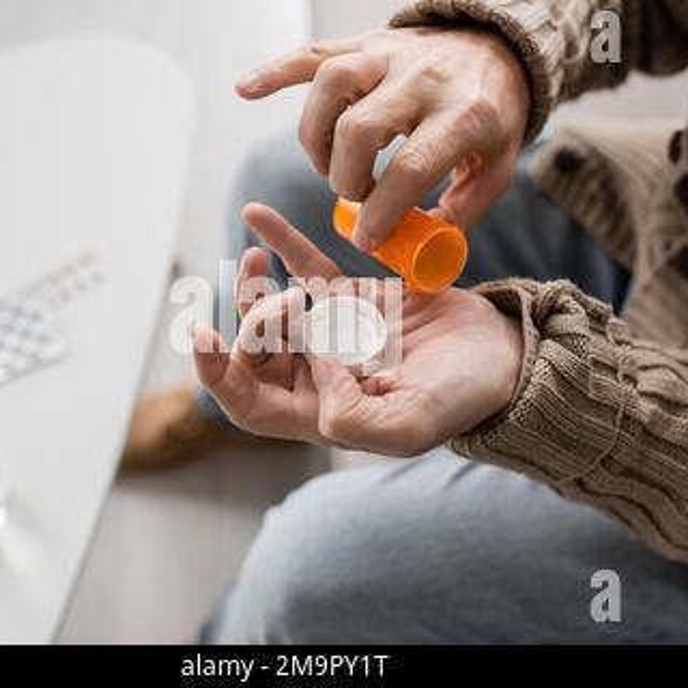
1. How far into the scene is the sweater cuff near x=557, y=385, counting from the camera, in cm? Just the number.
71.8
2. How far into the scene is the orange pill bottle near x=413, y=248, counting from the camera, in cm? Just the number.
73.9
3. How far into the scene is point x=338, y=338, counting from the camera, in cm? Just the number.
76.0
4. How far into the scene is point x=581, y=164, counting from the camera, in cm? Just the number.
92.2
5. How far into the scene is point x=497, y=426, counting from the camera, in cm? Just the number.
71.9
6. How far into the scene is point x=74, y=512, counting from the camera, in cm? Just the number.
92.4
